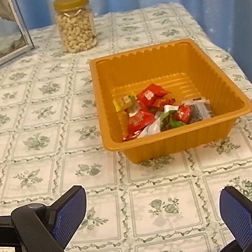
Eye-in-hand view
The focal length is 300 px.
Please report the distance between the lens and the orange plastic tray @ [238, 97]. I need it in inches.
17 in.
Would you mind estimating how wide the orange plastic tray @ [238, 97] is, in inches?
8 in.
